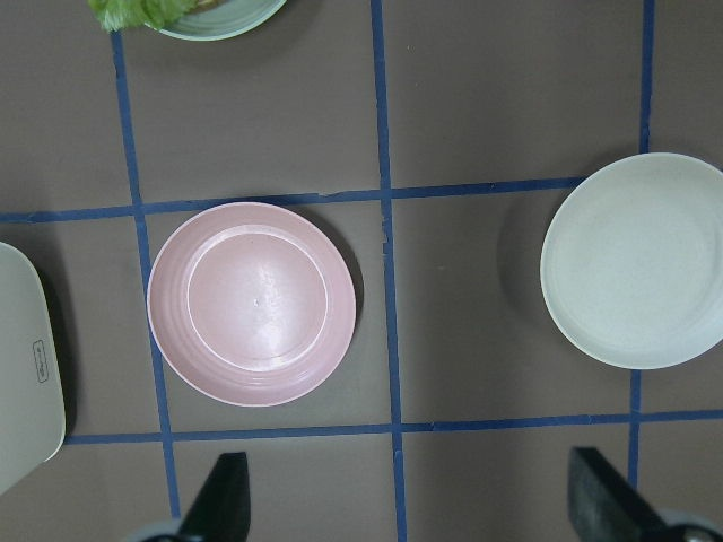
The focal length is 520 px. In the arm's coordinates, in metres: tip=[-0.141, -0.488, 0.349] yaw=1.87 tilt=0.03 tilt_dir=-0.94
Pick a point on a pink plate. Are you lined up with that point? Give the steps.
Pink plate: pixel (252, 307)
Going straight down, the gripper lands at: (389, 285)
Error right in the image: about -0.139 m
Error up in the image: about -0.020 m
Image right, in the arm's axes = (cos(yaw), sin(yaw)) = (cos(1.87), sin(1.87)) = (-0.295, 0.956)
Image up, in the arm's axes = (-sin(yaw), cos(yaw)) = (-0.956, -0.295)
Move = error right * image right + error up * image up = -0.139 * (-0.295, 0.956) + (-0.020) * (-0.956, -0.295) = (0.060, -0.127) m
Goal = tip + move = (-0.141, -0.488) + (0.060, -0.127) = (-0.081, -0.615) m
Distance to move = sqrt(0.060^2 + (-0.127)^2) = 0.140 m
Lined up (within 0.02 m)? 0.140 >= 0.02, so no
